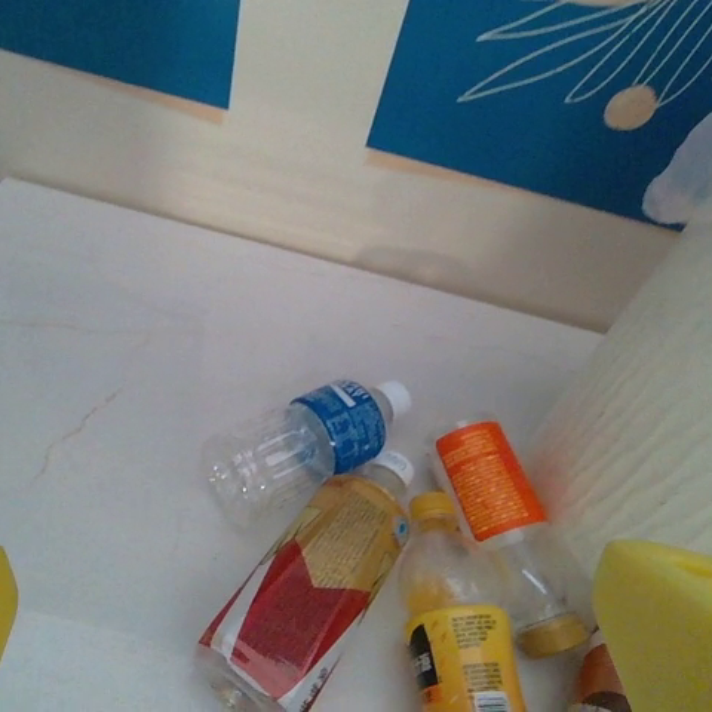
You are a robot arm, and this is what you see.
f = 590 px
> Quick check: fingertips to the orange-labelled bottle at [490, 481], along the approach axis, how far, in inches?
Counting only the direction the gripper points, the orange-labelled bottle at [490, 481] is ahead of the jaw tips by 9.7 in.
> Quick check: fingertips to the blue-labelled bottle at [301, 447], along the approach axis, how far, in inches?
Counting only the direction the gripper points, the blue-labelled bottle at [301, 447] is ahead of the jaw tips by 9.7 in.
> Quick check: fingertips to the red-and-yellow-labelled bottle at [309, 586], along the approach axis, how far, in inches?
Counting only the direction the gripper points, the red-and-yellow-labelled bottle at [309, 586] is ahead of the jaw tips by 6.3 in.
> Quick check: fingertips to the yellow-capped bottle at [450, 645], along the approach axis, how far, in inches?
Counting only the direction the gripper points, the yellow-capped bottle at [450, 645] is ahead of the jaw tips by 5.9 in.
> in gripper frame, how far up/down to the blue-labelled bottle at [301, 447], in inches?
In the tool frame, the vertical correction needed to align with the blue-labelled bottle at [301, 447] is 5.7 in down.
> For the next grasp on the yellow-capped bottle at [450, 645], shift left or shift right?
To center on the yellow-capped bottle at [450, 645], the arm must translate right.
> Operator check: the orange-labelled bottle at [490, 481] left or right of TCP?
To bring the tool in line with the orange-labelled bottle at [490, 481], nudge it right.
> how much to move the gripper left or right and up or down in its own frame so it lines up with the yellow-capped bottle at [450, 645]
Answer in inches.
In the gripper frame, pointing the fingers straight at the yellow-capped bottle at [450, 645] calls for a shift of 3.3 in right and 8.3 in down.
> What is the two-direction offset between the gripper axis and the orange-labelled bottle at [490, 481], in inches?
In gripper coordinates, pointing the fingers straight at the orange-labelled bottle at [490, 481] calls for a shift of 5.0 in right and 6.8 in down.
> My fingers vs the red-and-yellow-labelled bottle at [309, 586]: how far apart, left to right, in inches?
Laterally, the red-and-yellow-labelled bottle at [309, 586] lies away from the gripper tips by 0.2 in right.
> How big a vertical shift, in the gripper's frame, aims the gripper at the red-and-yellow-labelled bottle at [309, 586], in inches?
In the tool frame, the red-and-yellow-labelled bottle at [309, 586]'s up/down displacement from the approach line is 7.0 in down.
